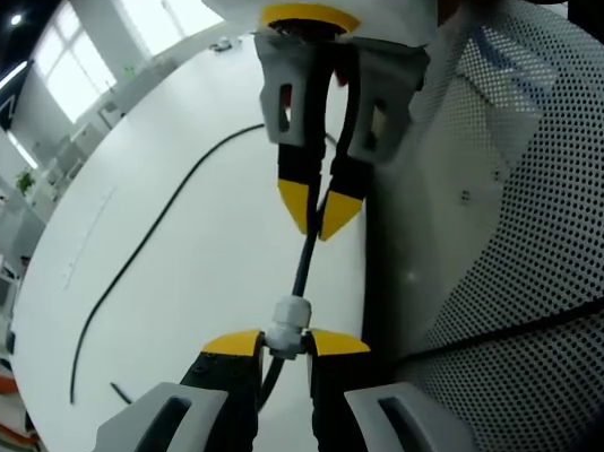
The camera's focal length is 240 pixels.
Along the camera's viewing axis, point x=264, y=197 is thirty centimetres out.
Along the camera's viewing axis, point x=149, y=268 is twenty-eight centimetres out.
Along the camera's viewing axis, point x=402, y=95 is nine centimetres out.
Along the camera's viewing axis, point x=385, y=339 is eighteen centimetres out.
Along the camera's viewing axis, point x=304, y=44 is nine centimetres out.
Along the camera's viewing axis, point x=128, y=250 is thirty-one centimetres out.
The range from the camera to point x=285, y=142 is thirteen centimetres.
